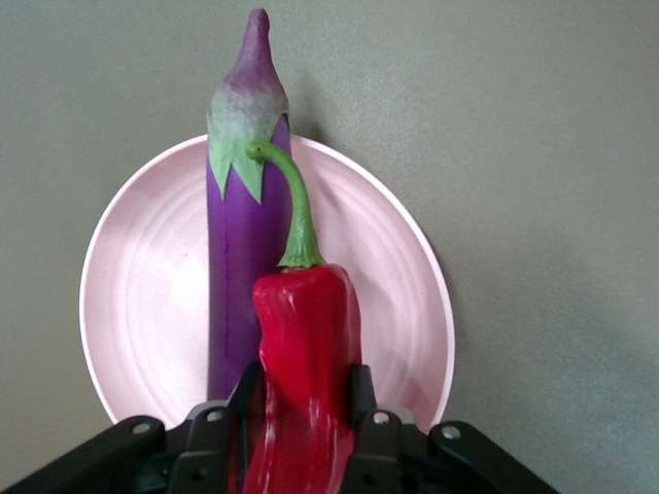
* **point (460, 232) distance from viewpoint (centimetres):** 19.4
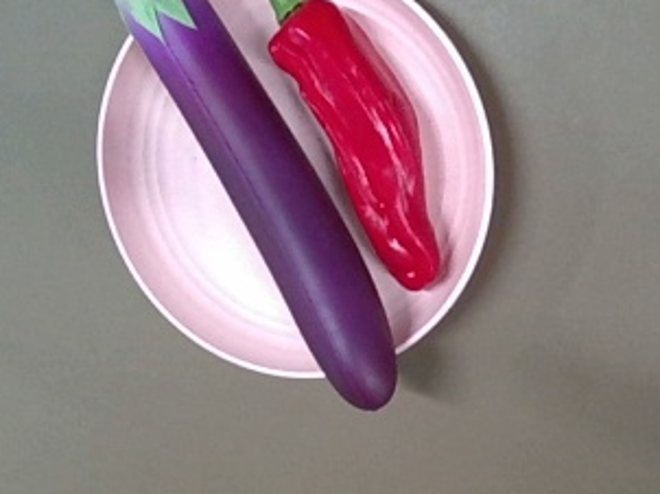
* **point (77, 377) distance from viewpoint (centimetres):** 50.3
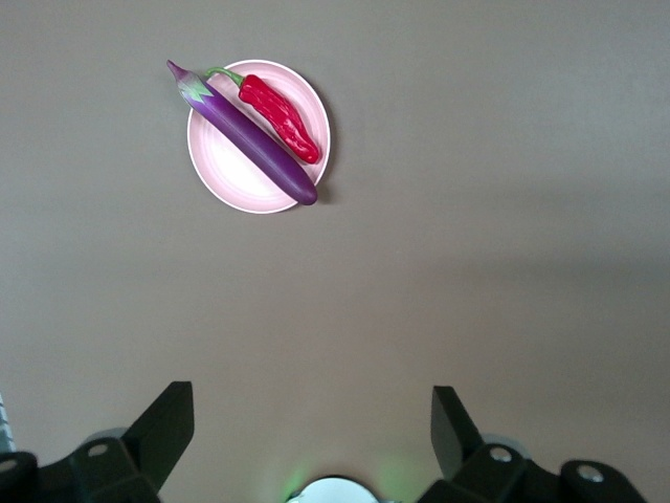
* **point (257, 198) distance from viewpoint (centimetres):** 57.7
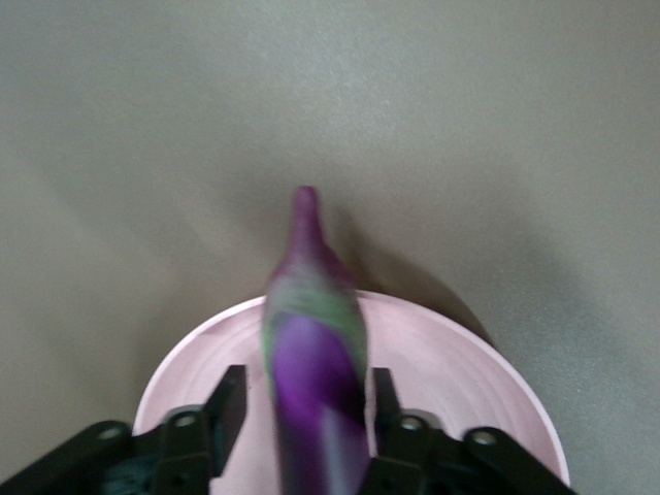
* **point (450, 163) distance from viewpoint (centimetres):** 17.2
